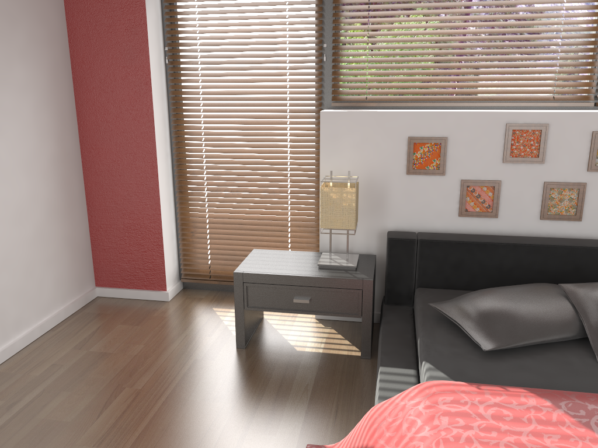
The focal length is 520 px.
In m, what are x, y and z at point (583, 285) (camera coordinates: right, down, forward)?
(1.22, 0.26, 2.22)

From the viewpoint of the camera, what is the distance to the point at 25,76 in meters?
2.69

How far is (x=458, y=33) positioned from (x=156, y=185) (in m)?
1.94

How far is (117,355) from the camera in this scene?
8.69 ft

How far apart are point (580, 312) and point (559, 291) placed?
15cm

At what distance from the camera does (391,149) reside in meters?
2.75

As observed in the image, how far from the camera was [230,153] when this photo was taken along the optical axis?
3193 mm

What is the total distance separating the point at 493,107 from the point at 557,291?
1.15m

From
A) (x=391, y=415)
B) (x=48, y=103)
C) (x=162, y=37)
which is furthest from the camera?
(x=162, y=37)

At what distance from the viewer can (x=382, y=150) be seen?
9.07ft

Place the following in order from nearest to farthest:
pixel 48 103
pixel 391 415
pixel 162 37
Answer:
pixel 391 415 → pixel 48 103 → pixel 162 37

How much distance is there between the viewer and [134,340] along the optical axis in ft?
9.19

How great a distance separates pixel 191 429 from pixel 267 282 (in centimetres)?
79

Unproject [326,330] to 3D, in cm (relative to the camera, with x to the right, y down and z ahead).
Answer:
(16, 60, 291)

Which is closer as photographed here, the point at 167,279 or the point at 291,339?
the point at 291,339

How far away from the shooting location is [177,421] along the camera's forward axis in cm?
212

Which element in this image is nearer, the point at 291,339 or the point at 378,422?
the point at 378,422

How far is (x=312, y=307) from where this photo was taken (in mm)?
2589

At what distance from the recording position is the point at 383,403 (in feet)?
6.05

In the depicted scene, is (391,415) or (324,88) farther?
(324,88)

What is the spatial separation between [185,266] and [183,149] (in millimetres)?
779

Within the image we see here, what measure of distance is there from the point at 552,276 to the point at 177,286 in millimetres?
2246

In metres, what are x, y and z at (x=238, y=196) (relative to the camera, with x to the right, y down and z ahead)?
(-0.38, -0.17, 3.26)
